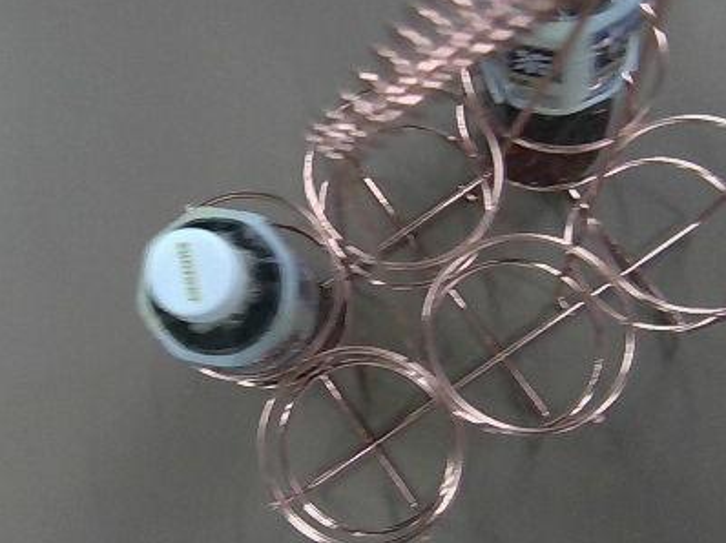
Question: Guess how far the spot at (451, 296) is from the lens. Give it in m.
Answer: 0.485 m.

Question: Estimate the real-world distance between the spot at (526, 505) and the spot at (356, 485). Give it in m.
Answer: 0.091 m.

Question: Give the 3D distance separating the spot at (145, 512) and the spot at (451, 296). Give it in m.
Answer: 0.211 m.

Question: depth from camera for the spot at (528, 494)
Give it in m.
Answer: 0.458 m.

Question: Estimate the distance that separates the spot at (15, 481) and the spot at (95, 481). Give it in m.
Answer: 0.047 m.

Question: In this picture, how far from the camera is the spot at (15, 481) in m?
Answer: 0.465 m.

